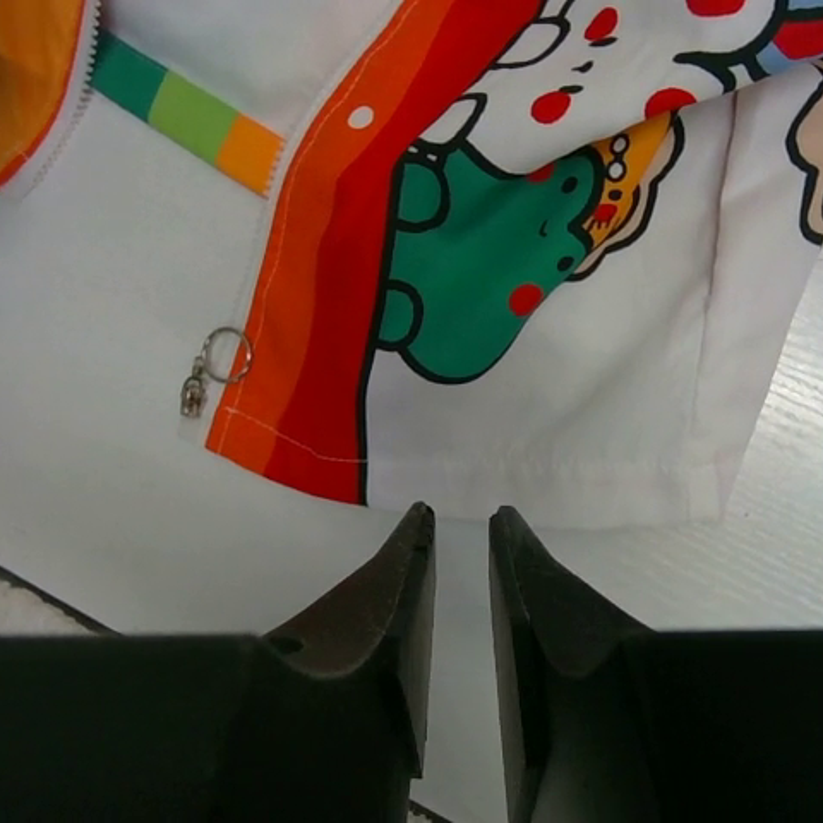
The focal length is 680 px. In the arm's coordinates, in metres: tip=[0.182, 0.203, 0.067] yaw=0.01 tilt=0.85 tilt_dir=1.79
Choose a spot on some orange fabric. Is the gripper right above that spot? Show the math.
Orange fabric: pixel (9, 84)
Spot straight below the gripper: (519, 479)
Error right in the image ≈ -0.198 m
Error up in the image ≈ 0.151 m
Image right, in the arm's axes = (cos(yaw), sin(yaw)) = (cos(0.01), sin(0.01)) = (1.000, 0.010)
Image up, in the arm's axes = (-sin(yaw), cos(yaw)) = (-0.010, 1.000)
Move = error right * image right + error up * image up = -0.198 * (1.000, 0.010) + 0.151 * (-0.010, 1.000) = (-0.200, 0.149) m
Target = tip + move = (0.182, 0.203) + (-0.200, 0.149) = (-0.018, 0.352) m
Distance to move = sqrt((-0.200)^2 + 0.149^2) = 0.249 m
Lined up (within 0.02 m)? 0.249 >= 0.02, so no
